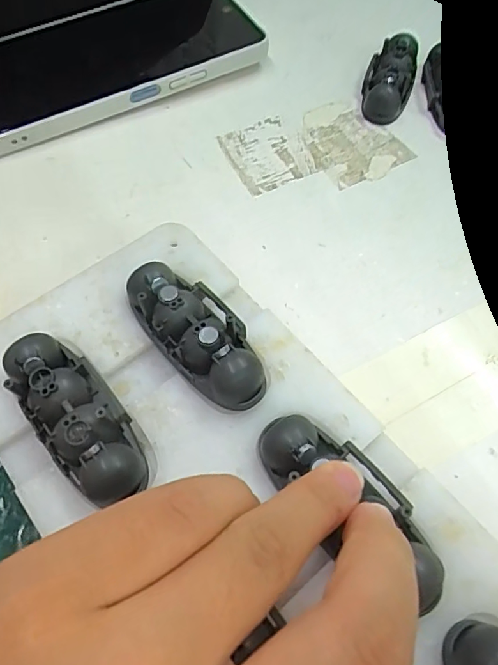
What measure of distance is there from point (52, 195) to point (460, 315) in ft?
0.621

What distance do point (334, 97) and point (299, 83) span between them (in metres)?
0.022

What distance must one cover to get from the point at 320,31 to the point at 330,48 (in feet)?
0.056

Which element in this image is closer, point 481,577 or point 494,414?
point 481,577

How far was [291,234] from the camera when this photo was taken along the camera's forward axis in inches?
8.44

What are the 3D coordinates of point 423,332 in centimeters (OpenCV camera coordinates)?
(7.0, 0.0, 19.2)

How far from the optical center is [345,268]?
0.678 ft

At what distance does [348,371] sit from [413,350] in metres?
0.028

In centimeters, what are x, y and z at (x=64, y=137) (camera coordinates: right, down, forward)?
(-9.3, -9.8, 24.2)

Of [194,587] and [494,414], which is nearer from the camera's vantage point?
[194,587]

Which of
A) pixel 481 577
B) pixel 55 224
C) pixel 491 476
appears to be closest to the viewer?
pixel 481 577

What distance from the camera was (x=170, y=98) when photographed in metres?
0.253

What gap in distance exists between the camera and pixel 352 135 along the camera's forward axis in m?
0.245

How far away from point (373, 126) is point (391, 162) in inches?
1.01

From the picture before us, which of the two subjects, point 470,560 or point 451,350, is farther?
point 451,350

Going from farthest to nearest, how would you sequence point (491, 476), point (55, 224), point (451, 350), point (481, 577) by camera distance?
point (55, 224) → point (451, 350) → point (491, 476) → point (481, 577)

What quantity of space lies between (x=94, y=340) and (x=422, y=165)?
177 mm

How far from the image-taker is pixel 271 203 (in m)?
0.225

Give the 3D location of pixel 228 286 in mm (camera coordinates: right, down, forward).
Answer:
(-8, -17, 181)

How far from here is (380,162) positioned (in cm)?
23.6

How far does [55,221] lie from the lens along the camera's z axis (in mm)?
220

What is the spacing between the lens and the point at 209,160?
0.235 metres

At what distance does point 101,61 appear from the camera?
0.356 meters
